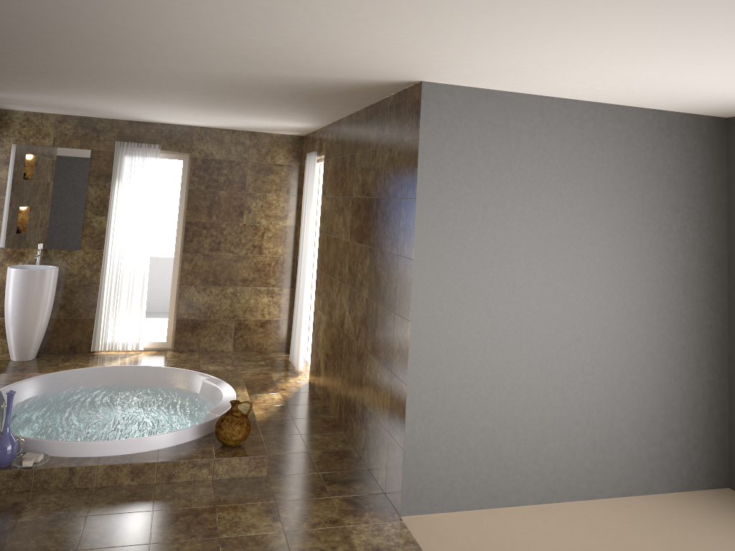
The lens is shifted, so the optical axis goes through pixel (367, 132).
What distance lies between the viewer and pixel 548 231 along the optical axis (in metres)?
3.93

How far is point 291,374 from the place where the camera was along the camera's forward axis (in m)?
6.19

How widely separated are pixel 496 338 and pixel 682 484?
1666 millimetres

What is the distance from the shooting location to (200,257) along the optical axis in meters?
6.96

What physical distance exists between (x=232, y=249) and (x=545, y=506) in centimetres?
434

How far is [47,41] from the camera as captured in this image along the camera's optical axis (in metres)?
3.33

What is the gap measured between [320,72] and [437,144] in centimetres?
83

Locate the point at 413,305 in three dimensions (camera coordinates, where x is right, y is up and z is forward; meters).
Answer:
(0.27, -1.01, 3.63)

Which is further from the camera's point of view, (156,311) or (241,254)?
(156,311)

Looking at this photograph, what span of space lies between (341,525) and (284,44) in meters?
2.59

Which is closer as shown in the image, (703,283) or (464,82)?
(464,82)

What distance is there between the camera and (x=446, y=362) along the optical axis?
12.0 feet

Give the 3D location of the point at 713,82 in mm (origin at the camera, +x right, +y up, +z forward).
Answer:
(1868, 274, 3346)

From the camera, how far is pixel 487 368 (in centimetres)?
373

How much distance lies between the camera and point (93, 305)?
660 cm

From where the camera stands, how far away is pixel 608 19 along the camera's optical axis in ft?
7.85

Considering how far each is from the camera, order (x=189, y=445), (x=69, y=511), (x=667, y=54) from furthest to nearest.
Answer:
1. (x=189, y=445)
2. (x=69, y=511)
3. (x=667, y=54)

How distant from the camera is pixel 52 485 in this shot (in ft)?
11.7

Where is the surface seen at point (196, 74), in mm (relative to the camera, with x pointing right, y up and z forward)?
(-1102, 378, 3994)

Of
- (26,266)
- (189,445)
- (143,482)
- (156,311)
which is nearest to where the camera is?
(143,482)

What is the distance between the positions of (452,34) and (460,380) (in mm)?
2122

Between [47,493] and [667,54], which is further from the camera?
[47,493]

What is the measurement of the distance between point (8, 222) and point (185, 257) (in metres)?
1.82
